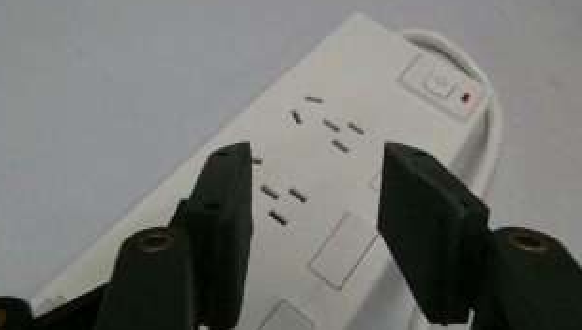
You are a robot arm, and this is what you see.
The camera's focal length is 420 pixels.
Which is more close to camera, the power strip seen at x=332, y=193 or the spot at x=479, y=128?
power strip seen at x=332, y=193

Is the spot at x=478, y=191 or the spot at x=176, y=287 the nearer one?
spot at x=176, y=287

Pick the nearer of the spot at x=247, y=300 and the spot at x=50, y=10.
spot at x=247, y=300

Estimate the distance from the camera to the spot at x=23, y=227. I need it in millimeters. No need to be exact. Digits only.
168

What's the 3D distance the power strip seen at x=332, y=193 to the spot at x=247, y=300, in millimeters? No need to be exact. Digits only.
53

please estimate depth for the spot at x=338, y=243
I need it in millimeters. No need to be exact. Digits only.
154

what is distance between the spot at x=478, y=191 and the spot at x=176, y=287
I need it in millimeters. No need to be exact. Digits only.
170

